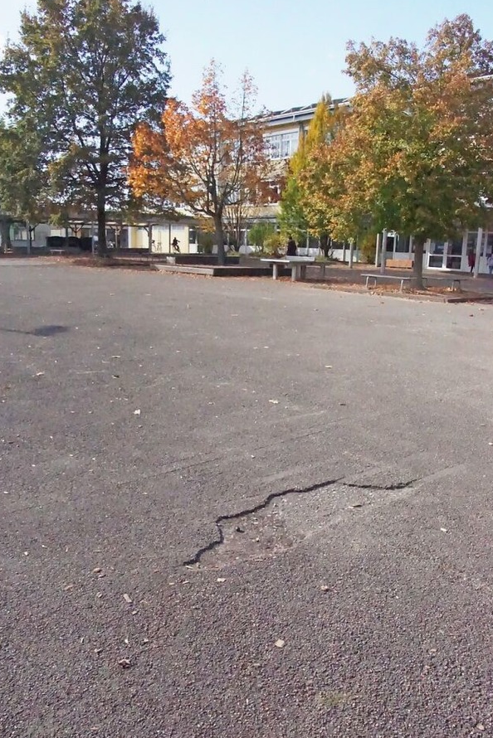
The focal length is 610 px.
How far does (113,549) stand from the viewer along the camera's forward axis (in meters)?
3.38

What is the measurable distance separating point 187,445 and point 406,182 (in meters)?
15.3

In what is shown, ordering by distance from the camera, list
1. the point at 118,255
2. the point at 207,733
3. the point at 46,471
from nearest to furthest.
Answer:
the point at 207,733 → the point at 46,471 → the point at 118,255

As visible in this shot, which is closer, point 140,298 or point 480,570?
point 480,570

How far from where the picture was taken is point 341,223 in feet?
68.9

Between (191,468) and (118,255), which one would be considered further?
(118,255)

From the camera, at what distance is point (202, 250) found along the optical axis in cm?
5137

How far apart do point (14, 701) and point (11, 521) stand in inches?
58.8

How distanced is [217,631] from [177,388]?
164 inches

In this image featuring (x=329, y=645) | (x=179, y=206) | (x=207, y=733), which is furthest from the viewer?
(x=179, y=206)

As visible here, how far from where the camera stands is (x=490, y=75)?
20478 millimetres

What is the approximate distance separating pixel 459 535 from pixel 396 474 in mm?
922

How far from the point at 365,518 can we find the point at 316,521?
32 centimetres

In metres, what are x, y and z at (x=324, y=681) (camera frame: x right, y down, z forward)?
(0.31, 1.25, 2.44)

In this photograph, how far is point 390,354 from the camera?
9.09 metres

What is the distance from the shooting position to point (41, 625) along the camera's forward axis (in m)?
2.73

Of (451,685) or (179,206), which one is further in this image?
(179,206)

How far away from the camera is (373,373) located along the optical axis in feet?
25.4

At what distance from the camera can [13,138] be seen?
108ft

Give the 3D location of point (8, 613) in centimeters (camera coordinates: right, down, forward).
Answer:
(-110, 113, 281)

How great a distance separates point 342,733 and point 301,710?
17 centimetres

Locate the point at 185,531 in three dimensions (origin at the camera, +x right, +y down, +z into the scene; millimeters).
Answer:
(-360, 962, 3591)

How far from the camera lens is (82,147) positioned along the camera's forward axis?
32.3m
